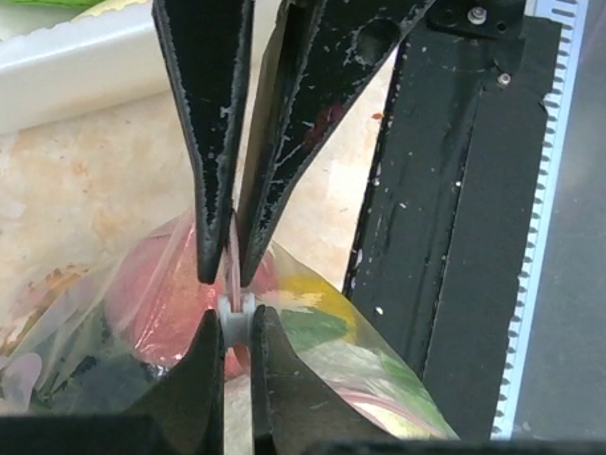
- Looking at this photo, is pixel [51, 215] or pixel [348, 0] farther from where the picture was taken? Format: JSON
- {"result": "pixel [51, 215]"}
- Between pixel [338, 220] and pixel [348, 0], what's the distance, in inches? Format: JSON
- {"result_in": 12.9}
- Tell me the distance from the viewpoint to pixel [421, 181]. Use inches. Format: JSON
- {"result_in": 17.0}
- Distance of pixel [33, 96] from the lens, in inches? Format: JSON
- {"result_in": 13.2}
